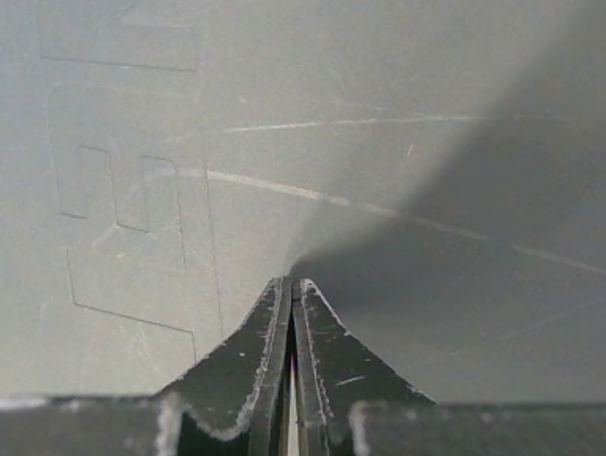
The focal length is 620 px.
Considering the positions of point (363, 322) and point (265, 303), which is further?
point (363, 322)

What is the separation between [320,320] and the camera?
114mm

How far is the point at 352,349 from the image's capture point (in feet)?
0.328

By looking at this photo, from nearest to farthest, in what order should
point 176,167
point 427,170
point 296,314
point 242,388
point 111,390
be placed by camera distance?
point 242,388, point 296,314, point 427,170, point 176,167, point 111,390

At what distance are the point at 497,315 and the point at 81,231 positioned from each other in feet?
0.376

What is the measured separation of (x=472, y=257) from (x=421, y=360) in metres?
0.028

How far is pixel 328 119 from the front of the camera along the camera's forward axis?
5.73 inches

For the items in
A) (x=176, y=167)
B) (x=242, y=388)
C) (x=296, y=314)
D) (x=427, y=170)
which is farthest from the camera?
(x=176, y=167)

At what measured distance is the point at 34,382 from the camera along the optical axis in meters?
0.193

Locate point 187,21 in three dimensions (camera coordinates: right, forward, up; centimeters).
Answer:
(-2.9, 15.3, 5.1)

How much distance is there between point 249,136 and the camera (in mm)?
153

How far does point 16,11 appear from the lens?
16.9cm

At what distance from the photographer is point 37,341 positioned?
189 mm

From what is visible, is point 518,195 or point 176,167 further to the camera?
point 176,167

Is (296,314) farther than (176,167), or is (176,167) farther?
(176,167)

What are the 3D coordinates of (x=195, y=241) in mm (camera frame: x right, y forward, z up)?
(-28, 164, -4)

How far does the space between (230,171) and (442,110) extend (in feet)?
0.178

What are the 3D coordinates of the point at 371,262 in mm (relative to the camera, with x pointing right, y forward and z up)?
(16, 149, -8)

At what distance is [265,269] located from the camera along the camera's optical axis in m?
0.158

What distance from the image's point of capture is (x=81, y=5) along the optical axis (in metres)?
0.162

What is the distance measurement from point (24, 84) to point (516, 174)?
134mm
